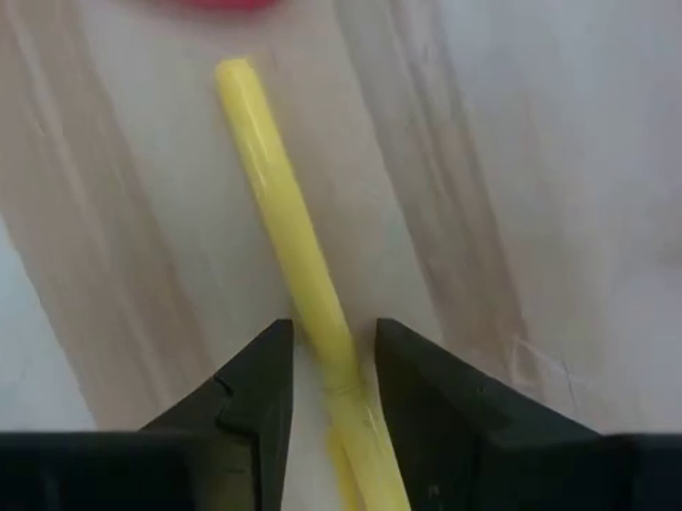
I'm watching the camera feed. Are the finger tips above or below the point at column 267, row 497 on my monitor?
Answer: above
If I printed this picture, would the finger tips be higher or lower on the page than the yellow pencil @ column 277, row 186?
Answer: lower
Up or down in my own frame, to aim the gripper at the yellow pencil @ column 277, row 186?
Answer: up
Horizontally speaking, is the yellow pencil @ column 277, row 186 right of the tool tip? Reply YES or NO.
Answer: NO
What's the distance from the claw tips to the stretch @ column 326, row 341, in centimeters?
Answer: 0.3 cm
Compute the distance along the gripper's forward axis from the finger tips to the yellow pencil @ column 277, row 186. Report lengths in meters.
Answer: 0.005 m
